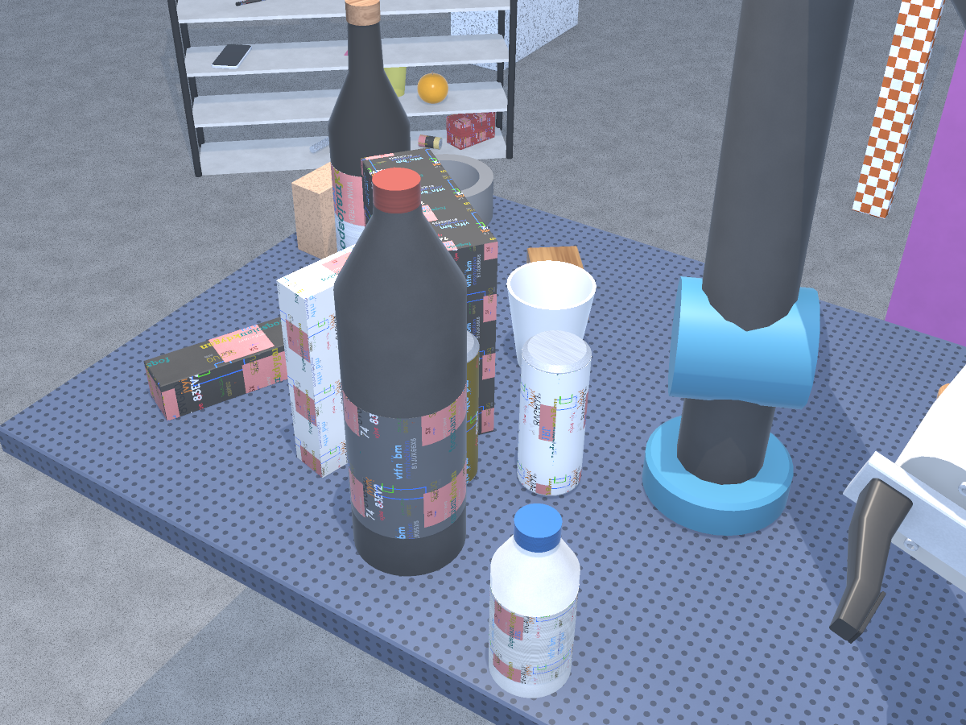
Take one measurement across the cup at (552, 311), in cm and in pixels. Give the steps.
True size ≈ 7.2 cm
Endpoints: (511, 317), (591, 306)
Size in pixels = √((591 − 511)² + (317 − 306)²) = 81 px
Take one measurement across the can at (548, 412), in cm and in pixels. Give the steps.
True size ≈ 5.2 cm
Endpoints: (519, 411), (586, 414)
Size in pixels = √((586 − 519)² + (414 − 411)²) = 67 px
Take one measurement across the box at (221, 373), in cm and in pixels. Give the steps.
True size ≈ 5.7 cm
Endpoints: (210, 339), (229, 399)
Size in pixels = √((229 − 210)² + (399 − 339)²) = 63 px
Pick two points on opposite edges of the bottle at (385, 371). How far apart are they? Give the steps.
True size ≈ 8.5 cm
Endpoints: (340, 371), (466, 371)
Size in pixels = 466 − 340 = 126 px
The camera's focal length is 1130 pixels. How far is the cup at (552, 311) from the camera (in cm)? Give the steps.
Distance = focal length × true size ÷ size in pixels = 1130 × 7.2 ÷ 81 = 100.4 cm
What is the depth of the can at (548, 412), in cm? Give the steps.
Distance = focal length × true size ÷ size in pixels = 1130 × 5.2 ÷ 67 = 87.7 cm
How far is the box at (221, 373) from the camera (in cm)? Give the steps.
Distance = focal length × true size ÷ size in pixels = 1130 × 5.7 ÷ 63 = 102.2 cm
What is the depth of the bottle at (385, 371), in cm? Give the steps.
Distance = focal length × true size ÷ size in pixels = 1130 × 8.5 ÷ 126 = 76.2 cm
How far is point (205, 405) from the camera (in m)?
1.001
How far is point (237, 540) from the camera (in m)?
0.875
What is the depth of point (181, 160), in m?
3.090
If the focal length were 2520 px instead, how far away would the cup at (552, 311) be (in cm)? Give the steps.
Distance = focal length × true size ÷ size in pixels = 2520 × 7.2 ÷ 81 = 224.0 cm
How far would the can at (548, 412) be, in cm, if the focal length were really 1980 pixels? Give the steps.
Distance = focal length × true size ÷ size in pixels = 1980 × 5.2 ÷ 67 = 153.7 cm
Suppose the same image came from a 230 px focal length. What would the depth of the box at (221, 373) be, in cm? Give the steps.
Distance = focal length × true size ÷ size in pixels = 230 × 5.7 ÷ 63 = 20.8 cm
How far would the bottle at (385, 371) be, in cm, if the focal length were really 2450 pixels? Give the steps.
Distance = focal length × true size ÷ size in pixels = 2450 × 8.5 ÷ 126 = 165.3 cm
